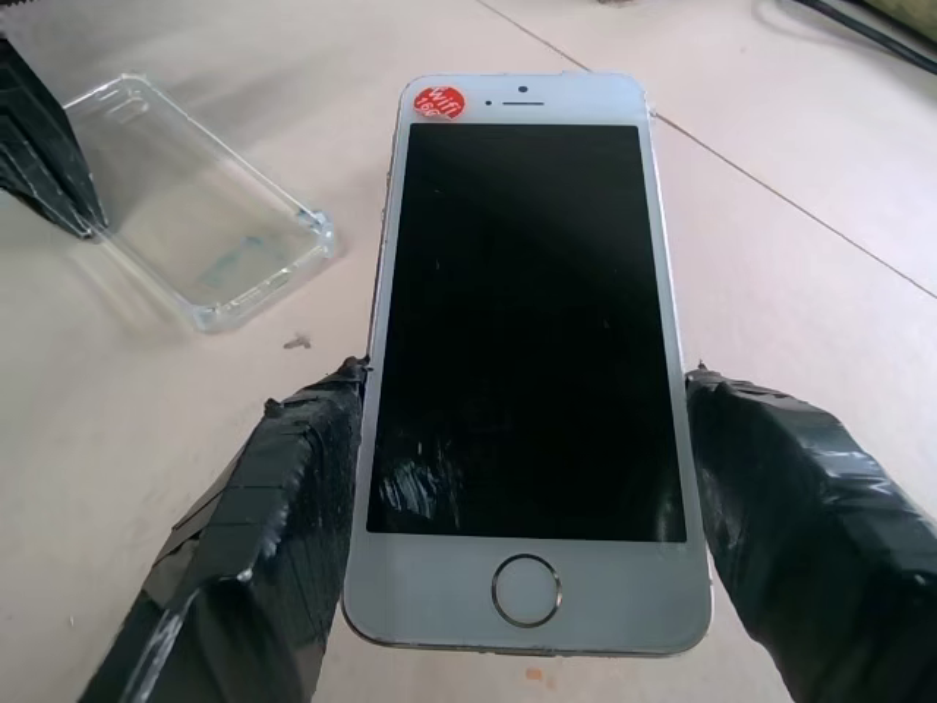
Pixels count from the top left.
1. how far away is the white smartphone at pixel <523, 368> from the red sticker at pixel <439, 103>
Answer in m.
0.066 m.
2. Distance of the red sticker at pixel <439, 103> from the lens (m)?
0.129 m.
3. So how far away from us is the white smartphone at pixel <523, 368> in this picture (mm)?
101 mm.
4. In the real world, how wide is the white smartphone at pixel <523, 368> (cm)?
5.4 cm.
